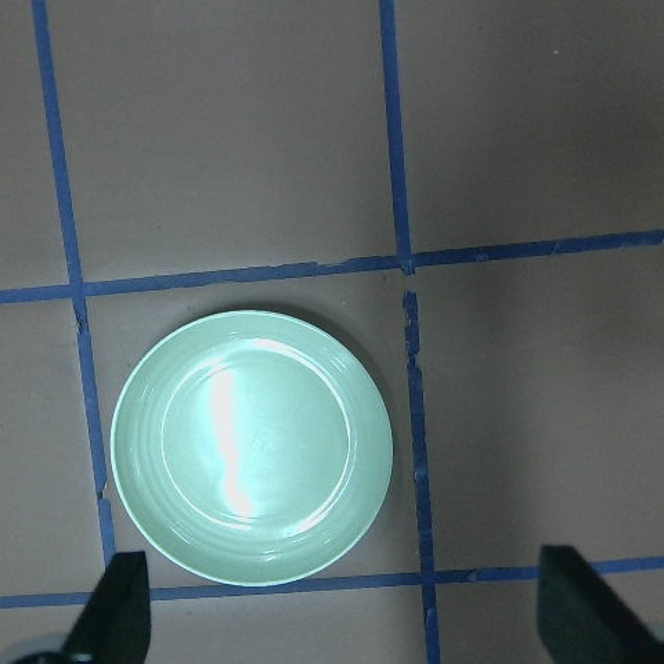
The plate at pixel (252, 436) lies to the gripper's left.
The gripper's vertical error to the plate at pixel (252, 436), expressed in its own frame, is 2.1 in down.
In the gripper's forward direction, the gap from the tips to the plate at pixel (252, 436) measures 12.3 in.
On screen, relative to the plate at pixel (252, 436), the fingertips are lower.
